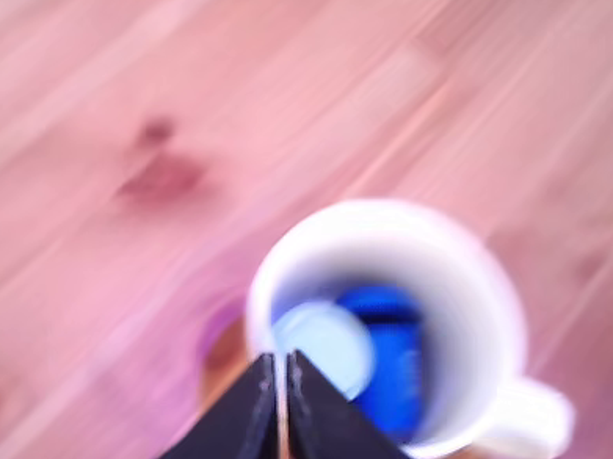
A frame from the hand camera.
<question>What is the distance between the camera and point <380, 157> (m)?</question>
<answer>0.349 m</answer>
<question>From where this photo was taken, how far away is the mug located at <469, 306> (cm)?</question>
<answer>24.6 cm</answer>
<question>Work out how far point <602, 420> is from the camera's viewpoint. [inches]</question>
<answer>12.1 in</answer>
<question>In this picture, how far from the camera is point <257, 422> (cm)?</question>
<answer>9.9 cm</answer>
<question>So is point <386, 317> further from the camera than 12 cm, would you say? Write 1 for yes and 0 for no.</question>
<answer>1</answer>
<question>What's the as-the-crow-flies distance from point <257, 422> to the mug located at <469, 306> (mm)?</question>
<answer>160 mm</answer>
